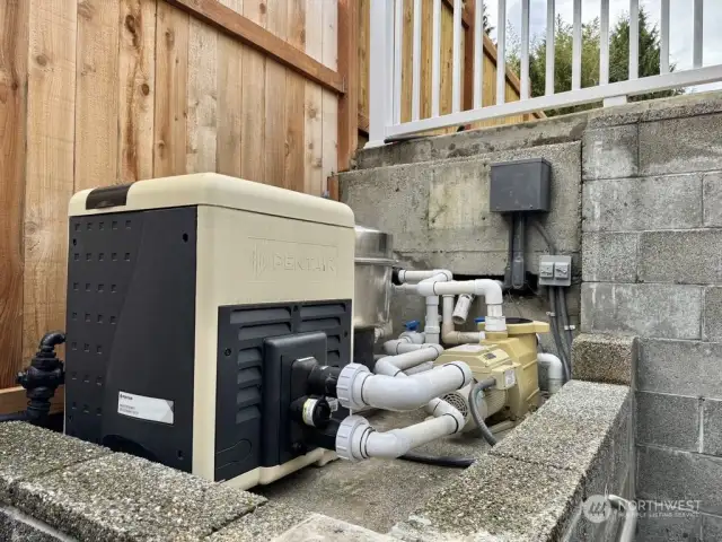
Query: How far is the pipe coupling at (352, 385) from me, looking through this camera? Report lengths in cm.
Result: 152 cm
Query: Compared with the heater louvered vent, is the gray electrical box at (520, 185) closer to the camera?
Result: no
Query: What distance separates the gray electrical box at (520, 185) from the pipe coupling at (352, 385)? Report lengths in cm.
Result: 147 cm
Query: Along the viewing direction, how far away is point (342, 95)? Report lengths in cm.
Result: 338 cm
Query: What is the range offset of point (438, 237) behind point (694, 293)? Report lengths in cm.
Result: 76 cm
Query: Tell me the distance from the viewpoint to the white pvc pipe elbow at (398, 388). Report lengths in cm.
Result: 151 cm
